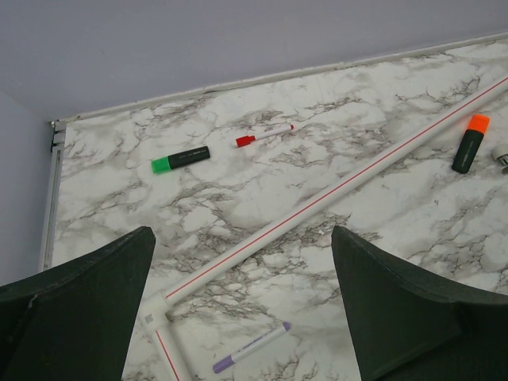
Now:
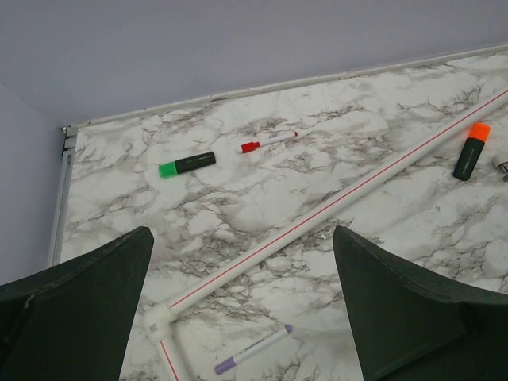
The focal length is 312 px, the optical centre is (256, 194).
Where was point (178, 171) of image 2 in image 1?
[171, 167]
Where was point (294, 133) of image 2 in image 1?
[290, 126]
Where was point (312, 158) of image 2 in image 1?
[309, 152]
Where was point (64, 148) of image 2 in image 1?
[53, 143]
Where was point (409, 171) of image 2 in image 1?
[408, 164]
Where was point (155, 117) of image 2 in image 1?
[147, 110]
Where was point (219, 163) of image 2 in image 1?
[213, 158]
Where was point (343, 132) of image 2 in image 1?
[340, 125]
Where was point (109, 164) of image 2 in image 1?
[100, 160]
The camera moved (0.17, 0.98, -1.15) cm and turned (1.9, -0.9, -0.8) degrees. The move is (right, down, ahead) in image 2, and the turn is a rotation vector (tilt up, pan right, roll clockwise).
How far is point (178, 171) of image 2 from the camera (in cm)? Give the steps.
Match in image 1: (171, 167)
Lens distortion: small
Corrected for the turn = (171, 167) rotated by (-1.9, 0.9, 0.8) degrees = (177, 176)
Disparity in y = 176 - 171 = 5 px, too small to triangulate
Depth by eye ≈ 56.4 cm
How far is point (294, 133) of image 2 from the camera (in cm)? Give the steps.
Match in image 1: (290, 126)
Lens distortion: small
Corrected for the turn = (290, 126) rotated by (-1.9, 0.9, 0.8) degrees = (296, 137)
Disparity in y = 137 - 133 = 4 px, too small to triangulate
Depth by eye ≈ 56.9 cm
